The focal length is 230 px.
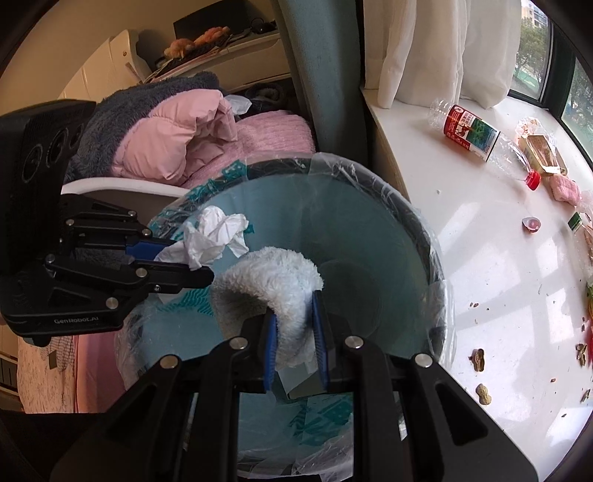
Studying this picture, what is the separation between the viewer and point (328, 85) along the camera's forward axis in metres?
0.369

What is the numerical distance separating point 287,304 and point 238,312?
0.157 feet

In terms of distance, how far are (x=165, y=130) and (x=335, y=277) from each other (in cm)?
29.9

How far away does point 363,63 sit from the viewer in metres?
0.366

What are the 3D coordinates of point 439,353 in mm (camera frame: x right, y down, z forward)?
(79, 58, 94)

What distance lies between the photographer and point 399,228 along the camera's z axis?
147 mm

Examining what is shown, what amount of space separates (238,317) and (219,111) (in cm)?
29.1

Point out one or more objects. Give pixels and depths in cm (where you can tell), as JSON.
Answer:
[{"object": "fluffy pale-blue slipper", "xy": [267, 274], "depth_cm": 10.9}, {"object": "bin", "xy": [415, 208]}]

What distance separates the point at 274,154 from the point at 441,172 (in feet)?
0.800

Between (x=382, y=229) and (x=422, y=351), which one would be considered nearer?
(x=422, y=351)

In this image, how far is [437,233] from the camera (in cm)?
22.9

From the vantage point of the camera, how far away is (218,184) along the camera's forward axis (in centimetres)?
19.5

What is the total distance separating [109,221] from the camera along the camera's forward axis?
12.0 cm

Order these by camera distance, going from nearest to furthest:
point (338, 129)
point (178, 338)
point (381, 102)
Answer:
point (178, 338) < point (381, 102) < point (338, 129)

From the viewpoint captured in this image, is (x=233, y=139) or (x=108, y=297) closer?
(x=108, y=297)

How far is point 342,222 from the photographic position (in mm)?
219

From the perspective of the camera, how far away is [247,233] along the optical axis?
0.251m

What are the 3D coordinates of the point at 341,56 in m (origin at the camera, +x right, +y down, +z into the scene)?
(0.094, -0.372, 0.325)
